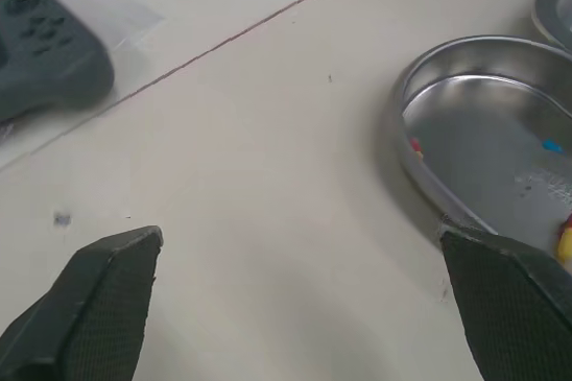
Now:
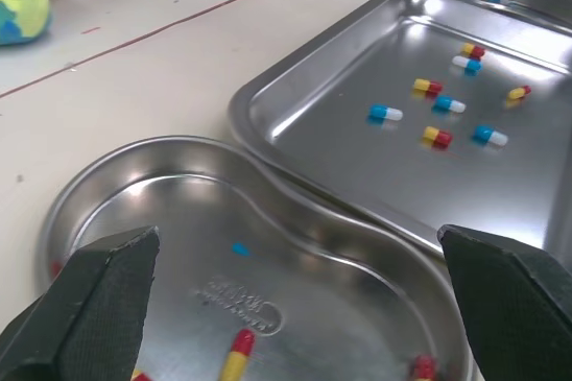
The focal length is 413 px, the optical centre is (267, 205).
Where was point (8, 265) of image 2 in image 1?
[350, 142]
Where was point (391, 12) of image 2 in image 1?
out of view
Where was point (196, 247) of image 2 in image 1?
[507, 141]
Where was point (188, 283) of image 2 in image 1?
[506, 170]
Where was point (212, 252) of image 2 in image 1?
[524, 146]
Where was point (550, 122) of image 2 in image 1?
out of view
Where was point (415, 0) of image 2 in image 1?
out of view
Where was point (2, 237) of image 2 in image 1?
[337, 120]
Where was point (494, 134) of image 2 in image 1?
out of view
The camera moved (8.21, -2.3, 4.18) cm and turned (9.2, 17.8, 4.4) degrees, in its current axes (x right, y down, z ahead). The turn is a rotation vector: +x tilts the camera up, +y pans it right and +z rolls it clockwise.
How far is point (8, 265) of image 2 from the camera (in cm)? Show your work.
Same point in image 1: (350, 142)
Lens distortion: small
With the camera's turn undone = (350, 142) rotated by (-9.2, -17.8, -4.4) degrees = (218, 208)
Disparity in x = 218 - 8 = 210 px
Pixels from centre = 218 - 267 = -49 px
Depth = (focal length · move right - pixels from centre · move ahead) / disparity = (413 · 8.21 - (-49) · 4.18) / 210 = (3390.73 - (-204.82)) / 210 = 3595.55 / 210 = 17.1 cm
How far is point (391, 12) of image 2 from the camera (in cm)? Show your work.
Same point in image 1: out of view, so can't triangulate
Estimated depth ≈ 37.1 cm
